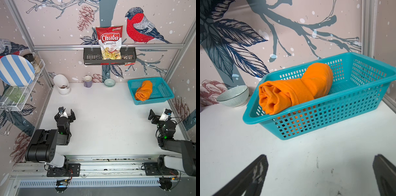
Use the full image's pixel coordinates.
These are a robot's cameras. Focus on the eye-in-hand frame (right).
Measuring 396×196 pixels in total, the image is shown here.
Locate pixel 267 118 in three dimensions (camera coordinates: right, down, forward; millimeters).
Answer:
(-54, 36, 221)

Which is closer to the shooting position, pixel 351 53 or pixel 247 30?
pixel 351 53

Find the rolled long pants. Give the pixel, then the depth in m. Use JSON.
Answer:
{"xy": [295, 90], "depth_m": 0.229}

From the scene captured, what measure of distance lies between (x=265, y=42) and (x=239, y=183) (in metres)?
0.522

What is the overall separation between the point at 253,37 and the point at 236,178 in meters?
0.529

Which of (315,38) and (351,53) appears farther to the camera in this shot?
(315,38)

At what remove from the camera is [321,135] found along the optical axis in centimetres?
27.2

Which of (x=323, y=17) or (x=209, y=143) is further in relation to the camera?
(x=323, y=17)

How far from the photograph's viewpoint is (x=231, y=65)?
0.559m

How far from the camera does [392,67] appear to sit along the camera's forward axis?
227 millimetres

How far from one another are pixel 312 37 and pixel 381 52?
29.4cm

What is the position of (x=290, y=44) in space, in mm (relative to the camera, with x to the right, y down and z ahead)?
(-26, -226, 507)

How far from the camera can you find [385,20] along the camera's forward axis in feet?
1.007

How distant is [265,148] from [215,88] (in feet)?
1.512

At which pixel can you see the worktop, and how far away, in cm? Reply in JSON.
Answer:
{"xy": [213, 144], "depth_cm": 36.3}

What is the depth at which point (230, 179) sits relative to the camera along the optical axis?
25.8cm

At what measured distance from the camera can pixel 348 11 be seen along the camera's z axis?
43.3 centimetres

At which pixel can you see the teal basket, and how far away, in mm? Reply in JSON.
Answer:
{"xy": [332, 115], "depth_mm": 263}

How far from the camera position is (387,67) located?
9.25 inches

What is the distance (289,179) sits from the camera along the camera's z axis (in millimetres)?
217
